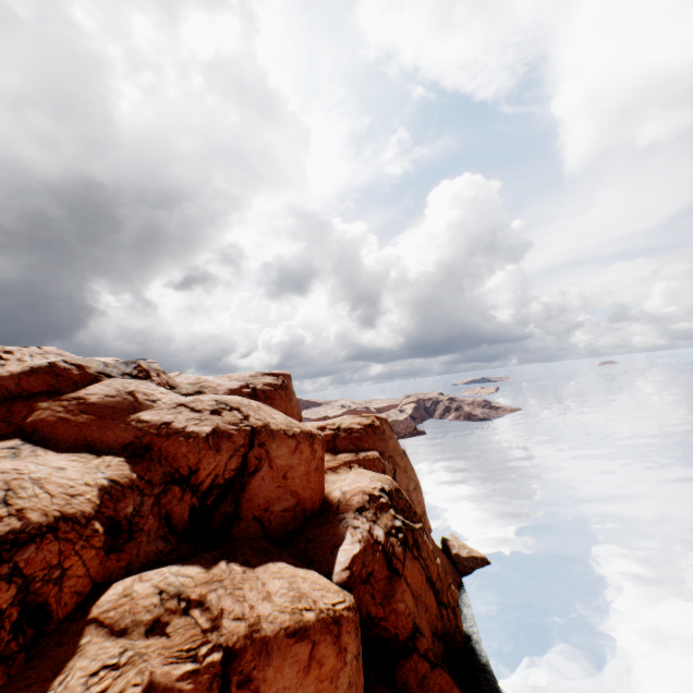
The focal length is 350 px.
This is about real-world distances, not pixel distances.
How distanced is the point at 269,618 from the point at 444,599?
21.1 metres

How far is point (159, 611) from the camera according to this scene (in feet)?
55.2

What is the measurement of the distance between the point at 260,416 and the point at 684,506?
6489 cm

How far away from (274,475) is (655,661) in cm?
3516

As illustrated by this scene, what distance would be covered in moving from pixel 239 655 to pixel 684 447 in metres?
101

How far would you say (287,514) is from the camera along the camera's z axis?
3040 cm

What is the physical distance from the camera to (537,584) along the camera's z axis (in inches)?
1573

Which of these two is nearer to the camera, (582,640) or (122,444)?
(122,444)

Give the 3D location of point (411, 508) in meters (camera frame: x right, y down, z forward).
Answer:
(6.54, 16.50, 35.27)

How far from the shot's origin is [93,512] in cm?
1856

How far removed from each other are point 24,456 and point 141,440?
6.27 metres

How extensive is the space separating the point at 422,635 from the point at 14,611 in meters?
25.2

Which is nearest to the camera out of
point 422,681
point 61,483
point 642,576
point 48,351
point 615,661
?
point 61,483

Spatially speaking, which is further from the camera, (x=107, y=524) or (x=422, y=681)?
(x=422, y=681)

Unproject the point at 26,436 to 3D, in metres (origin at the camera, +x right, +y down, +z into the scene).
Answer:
(-21.63, 6.15, 23.53)

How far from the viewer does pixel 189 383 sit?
3563cm

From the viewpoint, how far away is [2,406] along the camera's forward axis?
24454 mm

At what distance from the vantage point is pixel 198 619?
1703 centimetres

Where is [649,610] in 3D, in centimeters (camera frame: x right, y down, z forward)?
(2965, 2594, 3403)

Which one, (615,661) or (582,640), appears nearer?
(615,661)

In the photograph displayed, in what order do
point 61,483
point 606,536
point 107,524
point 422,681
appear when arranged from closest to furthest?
point 61,483 → point 107,524 → point 422,681 → point 606,536

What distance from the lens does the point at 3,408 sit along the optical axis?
2438cm

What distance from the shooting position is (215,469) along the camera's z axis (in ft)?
86.0
